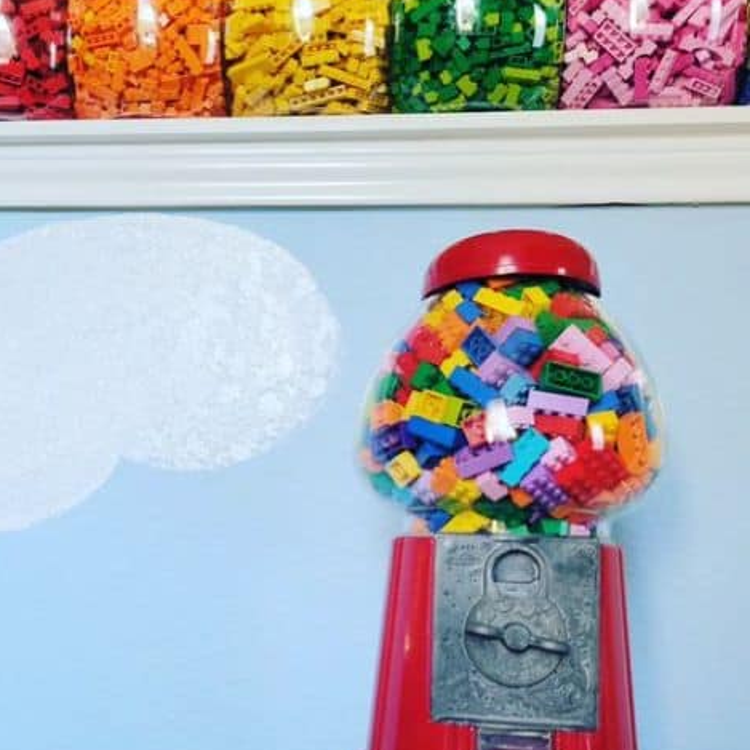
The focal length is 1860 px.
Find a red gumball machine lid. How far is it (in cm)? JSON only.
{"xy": [512, 259], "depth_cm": 120.2}
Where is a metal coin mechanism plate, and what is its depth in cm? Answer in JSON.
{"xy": [517, 632], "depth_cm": 116.0}
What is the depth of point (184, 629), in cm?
141.4
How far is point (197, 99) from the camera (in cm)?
139.8
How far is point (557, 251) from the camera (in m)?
1.209
